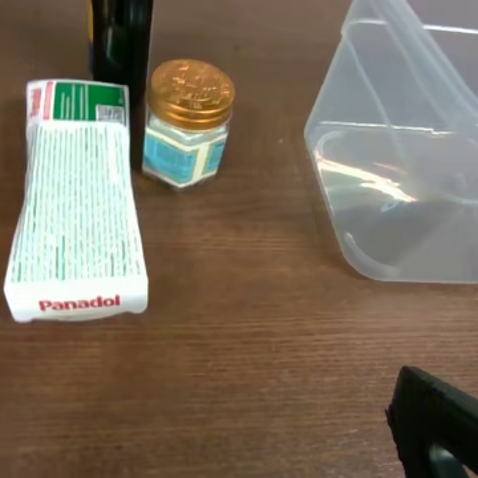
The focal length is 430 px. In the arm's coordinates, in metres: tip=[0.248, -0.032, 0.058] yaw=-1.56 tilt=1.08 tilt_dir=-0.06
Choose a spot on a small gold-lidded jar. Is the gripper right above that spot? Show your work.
Small gold-lidded jar: at (186, 122)
Where the gripper would land: (156, 451)
Error right in the image ≈ 0.003 m
Error up in the image ≈ 0.123 m
Image right, in the arm's axes = (cos(yaw), sin(yaw)) = (cos(-1.56), sin(-1.56)) = (0.011, -1.000)
Image up, in the arm's axes = (-sin(yaw), cos(yaw)) = (1.000, 0.011)
Move = error right · image right + error up · image up = 0.003 · (0.011, -1.000) + 0.123 · (1.000, 0.011) = (0.123, -0.002) m
New position = tip + move = (0.248, -0.032) + (0.123, -0.002) = (0.371, -0.034) m
Length of the move = √(0.123² + (-0.002)²) = 0.123 m
Lined up (within 0.02 m)? 0.123 ≥ 0.02, so no
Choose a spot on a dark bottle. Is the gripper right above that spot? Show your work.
Dark bottle: at (120, 39)
Where the gripper would land: (156, 451)
Error right in the image ≈ -0.031 m
Error up in the image ≈ 0.179 m
Image right, in the arm's axes = (cos(yaw), sin(yaw)) = (cos(-1.56), sin(-1.56)) = (0.011, -1.000)
Image up, in the arm's axes = (-sin(yaw), cos(yaw)) = (1.000, 0.011)
Move = error right · image right + error up · image up = -0.031 · (0.011, -1.000) + 0.179 · (1.000, 0.011) = (0.179, 0.033) m
New position = tip + move = (0.248, -0.032) + (0.179, 0.033) = (0.427, 0.001) m
Length of the move = √(0.179² + 0.033²) = 0.182 m
Lined up (within 0.02 m)? 0.182 ≥ 0.02, so no
